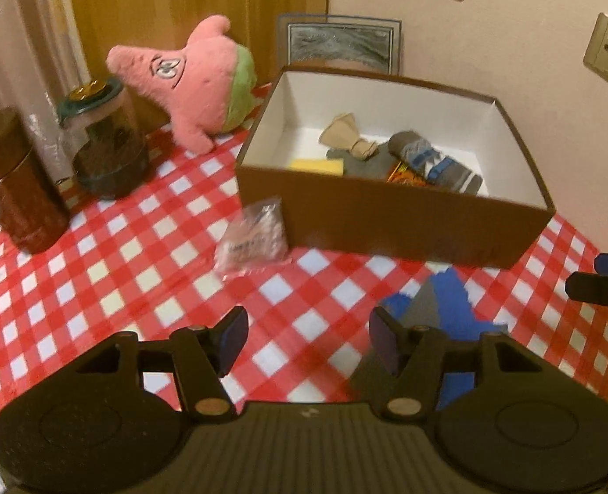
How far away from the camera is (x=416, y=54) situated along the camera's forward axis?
1.634ft

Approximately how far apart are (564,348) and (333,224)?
329 mm

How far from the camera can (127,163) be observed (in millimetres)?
395

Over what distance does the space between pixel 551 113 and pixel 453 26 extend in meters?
0.21

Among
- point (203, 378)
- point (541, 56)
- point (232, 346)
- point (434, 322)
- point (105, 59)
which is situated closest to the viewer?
point (203, 378)

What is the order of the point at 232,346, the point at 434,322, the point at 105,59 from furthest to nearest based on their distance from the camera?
the point at 105,59 > the point at 434,322 > the point at 232,346

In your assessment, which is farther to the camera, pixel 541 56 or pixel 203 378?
pixel 541 56

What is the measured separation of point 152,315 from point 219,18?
461 millimetres

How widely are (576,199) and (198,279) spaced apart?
22.38 inches

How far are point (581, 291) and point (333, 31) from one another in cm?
51.6

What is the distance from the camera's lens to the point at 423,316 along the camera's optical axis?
0.30 m

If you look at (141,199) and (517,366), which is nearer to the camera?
(517,366)

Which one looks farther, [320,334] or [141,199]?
[141,199]

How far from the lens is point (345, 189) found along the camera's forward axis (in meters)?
0.30

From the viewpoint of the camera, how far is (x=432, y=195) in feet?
0.93

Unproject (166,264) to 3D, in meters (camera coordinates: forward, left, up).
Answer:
(0.366, 0.163, -0.021)

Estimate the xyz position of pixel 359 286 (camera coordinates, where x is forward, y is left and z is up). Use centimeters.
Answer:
(35.3, -6.0, -4.3)

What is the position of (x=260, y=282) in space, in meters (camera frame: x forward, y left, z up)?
(0.355, 0.047, -0.039)

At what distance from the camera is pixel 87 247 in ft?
1.23

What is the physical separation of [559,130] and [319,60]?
0.41 m

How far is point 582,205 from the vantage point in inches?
15.06

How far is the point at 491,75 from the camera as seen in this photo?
410 millimetres

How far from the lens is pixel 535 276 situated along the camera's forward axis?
1.167 ft
